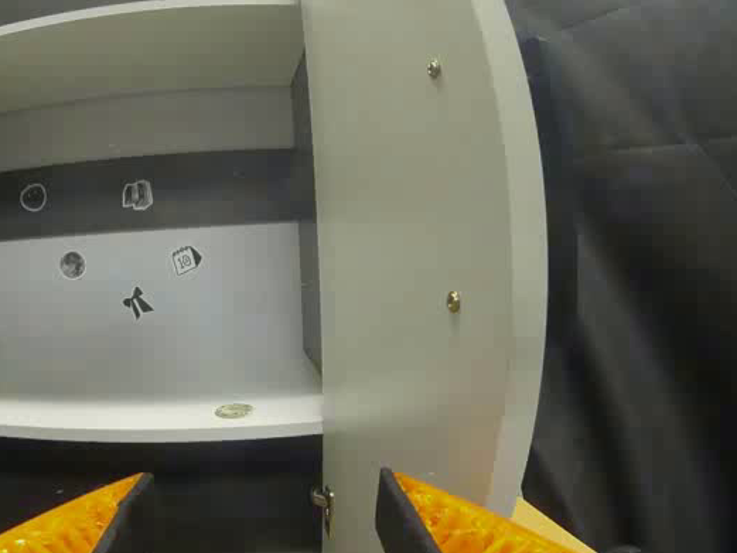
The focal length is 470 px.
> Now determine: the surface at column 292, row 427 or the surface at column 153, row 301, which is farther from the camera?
surface at column 153, row 301
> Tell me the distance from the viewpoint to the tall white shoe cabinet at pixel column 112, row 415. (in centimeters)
35.6
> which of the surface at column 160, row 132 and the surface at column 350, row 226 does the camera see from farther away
surface at column 160, row 132
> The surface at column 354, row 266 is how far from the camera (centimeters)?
27.1
